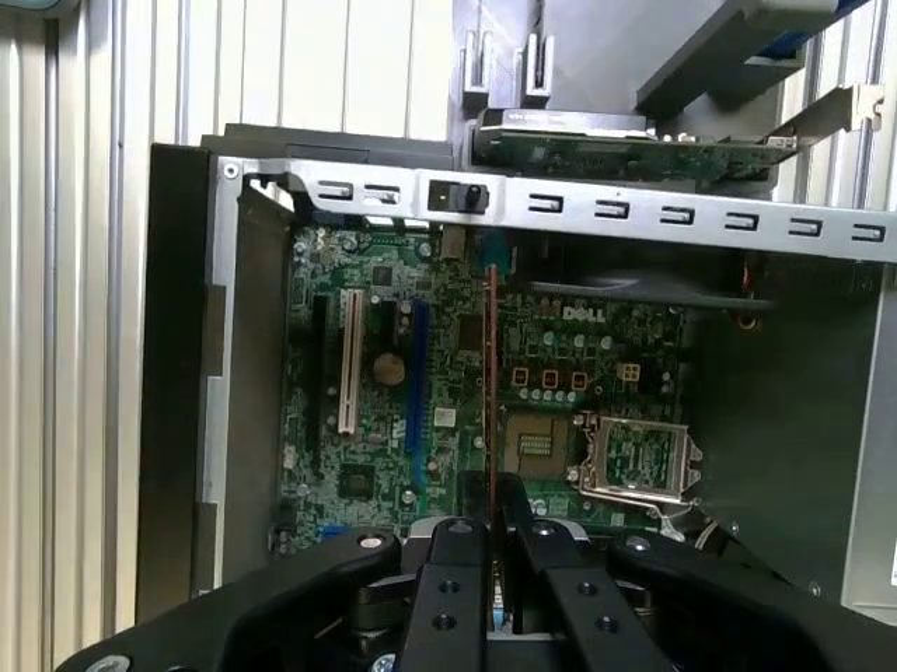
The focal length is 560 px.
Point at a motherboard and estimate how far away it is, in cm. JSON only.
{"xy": [384, 339], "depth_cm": 33.8}
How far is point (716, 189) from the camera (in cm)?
32.8
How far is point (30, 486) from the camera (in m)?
0.359
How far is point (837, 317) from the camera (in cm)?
22.4
